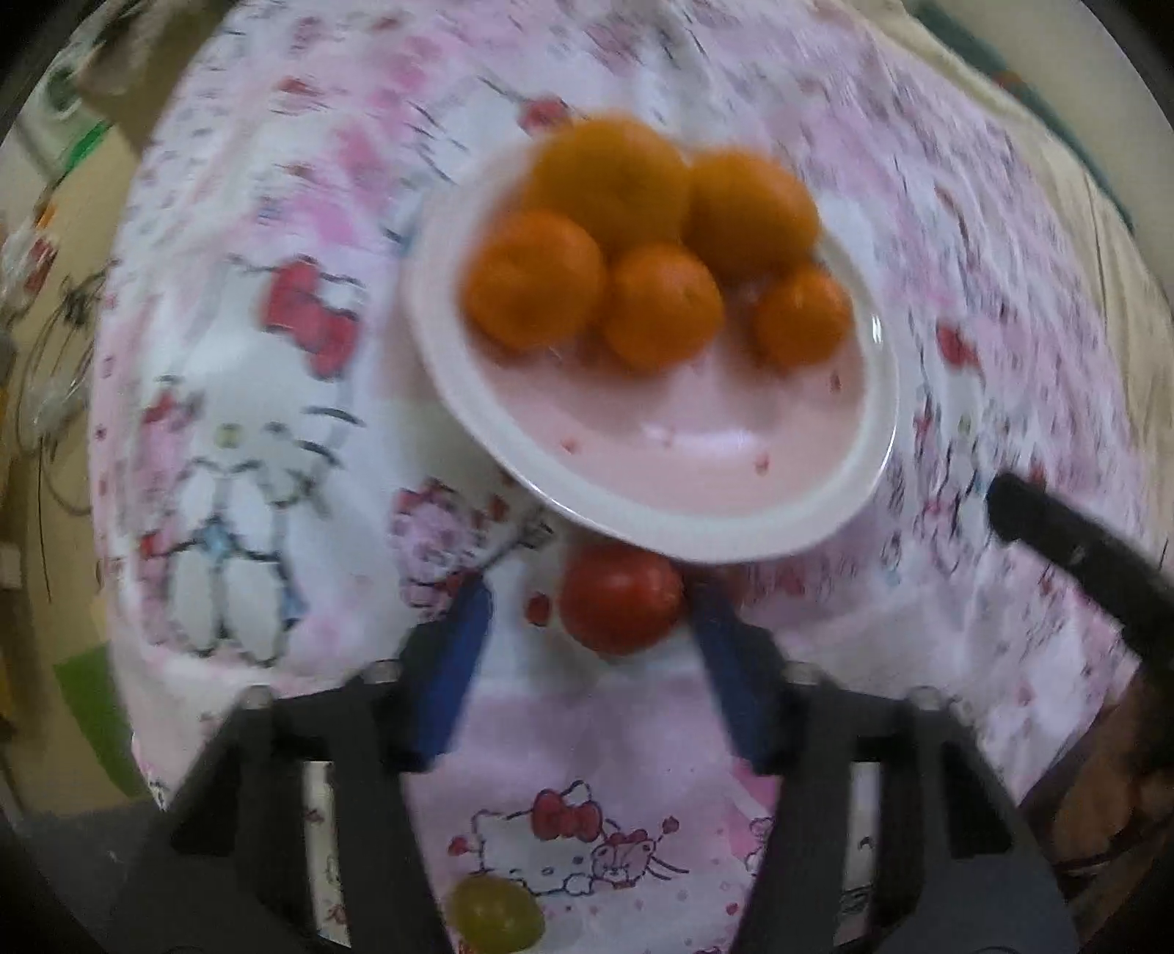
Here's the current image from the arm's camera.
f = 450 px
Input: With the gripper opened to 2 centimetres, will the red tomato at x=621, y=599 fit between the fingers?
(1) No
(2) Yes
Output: (1)
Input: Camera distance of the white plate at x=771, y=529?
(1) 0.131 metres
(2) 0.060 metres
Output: (1)
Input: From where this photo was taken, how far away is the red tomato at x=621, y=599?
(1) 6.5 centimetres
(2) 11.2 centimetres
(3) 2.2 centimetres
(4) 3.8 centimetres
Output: (2)
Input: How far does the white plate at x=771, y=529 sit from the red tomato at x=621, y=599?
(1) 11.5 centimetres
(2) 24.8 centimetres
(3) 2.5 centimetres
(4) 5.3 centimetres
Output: (4)
